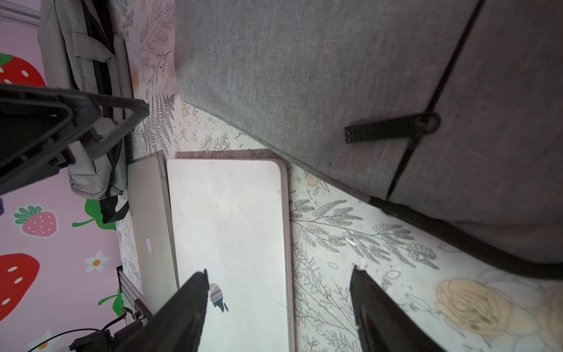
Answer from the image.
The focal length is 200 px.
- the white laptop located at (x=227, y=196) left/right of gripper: Left
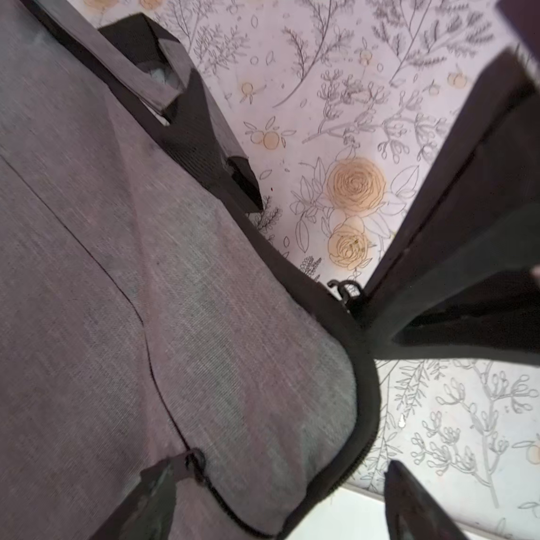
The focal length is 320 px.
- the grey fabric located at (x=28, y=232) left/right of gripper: Left
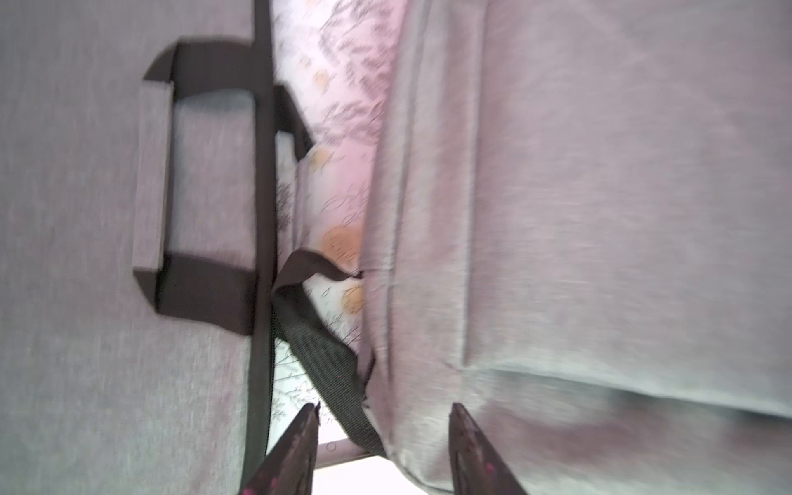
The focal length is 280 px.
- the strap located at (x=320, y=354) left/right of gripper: Left
